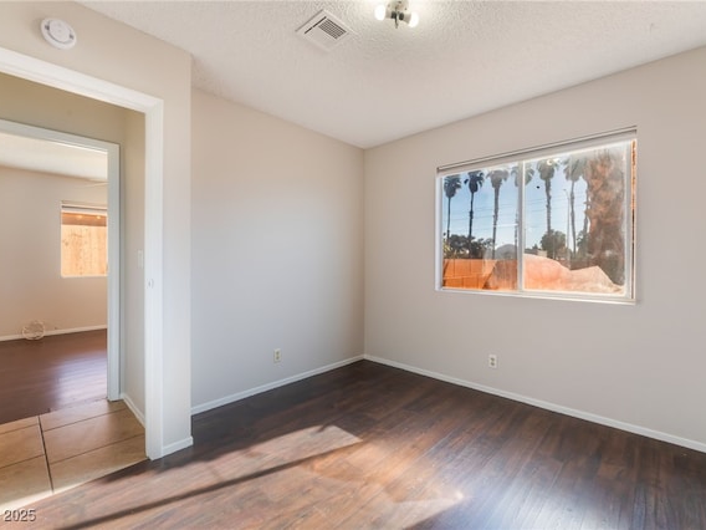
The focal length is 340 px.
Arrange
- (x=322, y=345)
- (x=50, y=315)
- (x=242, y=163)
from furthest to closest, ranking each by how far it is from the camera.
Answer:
(x=50, y=315) > (x=322, y=345) > (x=242, y=163)

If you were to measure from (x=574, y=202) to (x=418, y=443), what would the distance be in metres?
2.25

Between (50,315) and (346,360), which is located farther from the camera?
(50,315)

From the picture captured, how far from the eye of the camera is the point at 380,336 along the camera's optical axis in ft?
13.4

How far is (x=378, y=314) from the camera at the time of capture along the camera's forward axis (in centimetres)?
411

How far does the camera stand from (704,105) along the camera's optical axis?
2.09 meters

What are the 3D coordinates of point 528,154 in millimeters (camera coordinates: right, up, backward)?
(1528, 953, -2870)

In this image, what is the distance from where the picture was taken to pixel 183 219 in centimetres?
222

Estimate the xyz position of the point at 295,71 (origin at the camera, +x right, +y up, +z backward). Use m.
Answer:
(-0.42, 1.42, -2.48)

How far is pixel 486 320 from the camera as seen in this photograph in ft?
10.3

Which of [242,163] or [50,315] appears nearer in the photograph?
[242,163]

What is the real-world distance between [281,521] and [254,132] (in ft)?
9.59

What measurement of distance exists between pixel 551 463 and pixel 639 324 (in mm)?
1178

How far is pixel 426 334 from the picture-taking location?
11.9ft

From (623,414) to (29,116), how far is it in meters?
4.93

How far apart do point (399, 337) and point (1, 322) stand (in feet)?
18.9

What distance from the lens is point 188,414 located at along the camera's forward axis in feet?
7.48

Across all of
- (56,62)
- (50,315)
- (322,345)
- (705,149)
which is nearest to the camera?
(56,62)

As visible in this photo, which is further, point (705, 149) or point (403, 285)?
point (403, 285)

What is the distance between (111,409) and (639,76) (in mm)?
4770

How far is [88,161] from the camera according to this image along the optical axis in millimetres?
4768

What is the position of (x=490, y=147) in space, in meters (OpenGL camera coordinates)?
(1.28, 1.09, -3.09)

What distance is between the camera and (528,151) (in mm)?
2860
